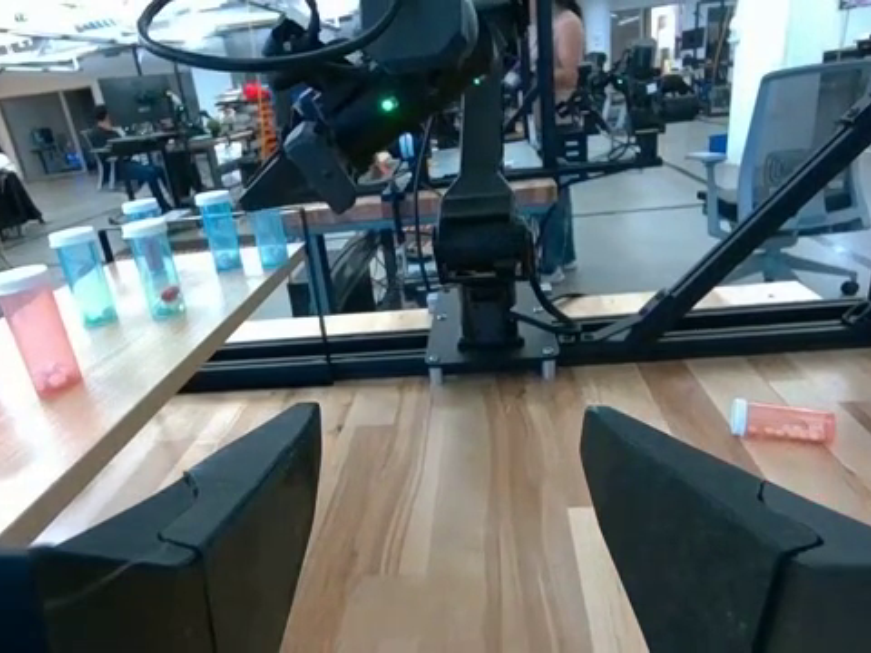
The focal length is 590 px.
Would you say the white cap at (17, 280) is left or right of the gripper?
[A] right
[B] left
B

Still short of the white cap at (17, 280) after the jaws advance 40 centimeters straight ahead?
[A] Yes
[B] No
B

